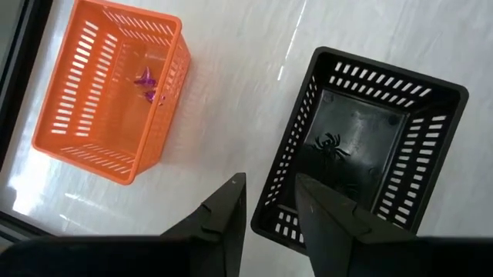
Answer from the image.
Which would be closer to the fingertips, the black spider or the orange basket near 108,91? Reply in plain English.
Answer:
Pretty sure it's the black spider.
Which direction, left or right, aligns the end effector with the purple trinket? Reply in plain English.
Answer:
Left for the purple trinket.
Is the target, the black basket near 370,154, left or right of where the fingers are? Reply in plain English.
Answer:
Right, no doubt.
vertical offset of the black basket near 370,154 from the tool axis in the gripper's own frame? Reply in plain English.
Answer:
It's 36 mm down.
